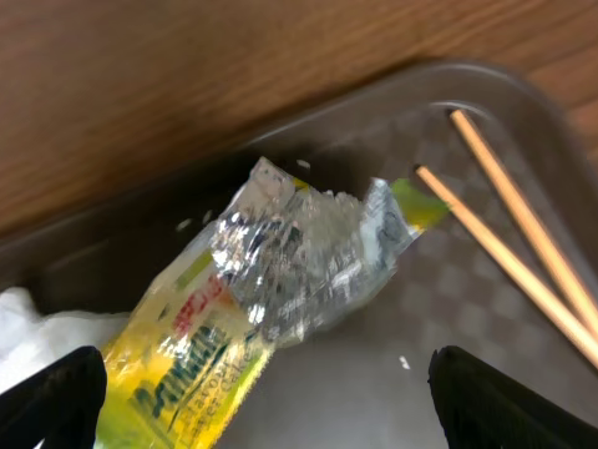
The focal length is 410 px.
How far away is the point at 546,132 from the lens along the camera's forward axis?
0.19m

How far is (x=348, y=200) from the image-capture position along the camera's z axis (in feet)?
0.53

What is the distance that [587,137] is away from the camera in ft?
0.65

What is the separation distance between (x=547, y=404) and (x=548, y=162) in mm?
148

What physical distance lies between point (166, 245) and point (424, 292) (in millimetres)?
111

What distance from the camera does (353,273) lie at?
0.427 ft

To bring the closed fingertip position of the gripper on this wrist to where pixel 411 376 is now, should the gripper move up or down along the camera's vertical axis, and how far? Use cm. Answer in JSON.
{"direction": "down", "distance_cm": 2.8}

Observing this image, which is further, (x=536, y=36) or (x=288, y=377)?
(x=536, y=36)

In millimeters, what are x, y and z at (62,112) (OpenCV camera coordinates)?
(-109, -52, 179)

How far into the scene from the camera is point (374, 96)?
0.19 meters

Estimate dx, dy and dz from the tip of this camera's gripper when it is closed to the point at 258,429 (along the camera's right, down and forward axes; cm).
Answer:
(-0.9, 4.8, 6.4)

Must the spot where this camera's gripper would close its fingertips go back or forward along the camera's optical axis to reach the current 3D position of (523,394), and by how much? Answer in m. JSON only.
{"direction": "back", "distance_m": 0.023}

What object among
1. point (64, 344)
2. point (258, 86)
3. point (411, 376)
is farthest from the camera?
point (258, 86)

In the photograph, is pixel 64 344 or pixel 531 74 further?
pixel 531 74

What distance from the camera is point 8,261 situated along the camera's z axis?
0.16m

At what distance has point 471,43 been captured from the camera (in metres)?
0.20

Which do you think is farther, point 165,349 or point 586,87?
point 586,87

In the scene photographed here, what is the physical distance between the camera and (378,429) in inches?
6.41

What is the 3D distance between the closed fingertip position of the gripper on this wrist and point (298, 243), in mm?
58

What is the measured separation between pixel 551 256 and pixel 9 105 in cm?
25.1

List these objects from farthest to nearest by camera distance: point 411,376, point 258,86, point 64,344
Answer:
point 258,86 > point 411,376 > point 64,344

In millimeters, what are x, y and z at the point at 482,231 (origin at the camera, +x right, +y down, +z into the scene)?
(77, 3, 176)

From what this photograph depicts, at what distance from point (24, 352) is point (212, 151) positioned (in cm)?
10.8

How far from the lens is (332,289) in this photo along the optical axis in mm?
134

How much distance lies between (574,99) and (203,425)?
220mm

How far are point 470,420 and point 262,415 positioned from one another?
9.8 cm

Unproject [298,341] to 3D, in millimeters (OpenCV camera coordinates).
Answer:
(-1, 47, 165)
